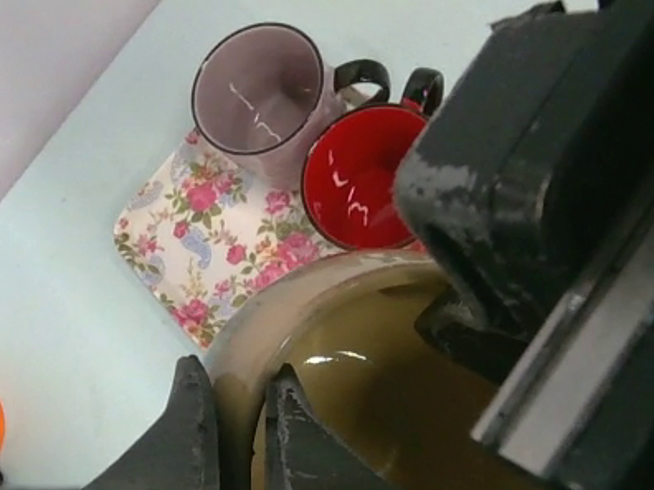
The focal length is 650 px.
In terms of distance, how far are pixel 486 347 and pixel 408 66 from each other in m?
0.369

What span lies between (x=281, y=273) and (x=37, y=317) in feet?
0.740

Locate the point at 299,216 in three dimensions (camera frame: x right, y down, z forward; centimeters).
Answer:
(-2.1, -2.0, 47.7)

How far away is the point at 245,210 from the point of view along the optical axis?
490mm

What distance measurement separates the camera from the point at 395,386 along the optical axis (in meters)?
0.181

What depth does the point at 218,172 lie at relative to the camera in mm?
504

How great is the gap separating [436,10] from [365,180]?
141 millimetres

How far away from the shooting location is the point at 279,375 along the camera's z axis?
13.0 cm

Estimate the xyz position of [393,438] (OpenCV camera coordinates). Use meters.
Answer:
(0.019, 0.054, 0.180)

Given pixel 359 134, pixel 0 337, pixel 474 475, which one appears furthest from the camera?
pixel 0 337

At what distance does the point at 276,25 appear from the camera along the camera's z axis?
16.36 inches

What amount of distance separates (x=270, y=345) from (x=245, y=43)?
337 mm

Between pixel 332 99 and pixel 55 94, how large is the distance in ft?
0.905

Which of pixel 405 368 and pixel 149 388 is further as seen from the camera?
pixel 149 388

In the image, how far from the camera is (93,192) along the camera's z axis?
0.538 m

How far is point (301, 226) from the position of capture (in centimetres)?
47.4

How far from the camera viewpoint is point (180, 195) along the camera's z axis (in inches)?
20.08

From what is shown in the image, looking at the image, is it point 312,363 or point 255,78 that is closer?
point 312,363

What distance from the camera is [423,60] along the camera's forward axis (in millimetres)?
480

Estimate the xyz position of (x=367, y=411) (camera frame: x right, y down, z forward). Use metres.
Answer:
(0.011, 0.047, 0.180)

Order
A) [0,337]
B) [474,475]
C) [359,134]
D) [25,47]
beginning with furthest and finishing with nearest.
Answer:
[0,337]
[25,47]
[359,134]
[474,475]

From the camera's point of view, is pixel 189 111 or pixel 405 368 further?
pixel 189 111

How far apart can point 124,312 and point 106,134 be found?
157 mm
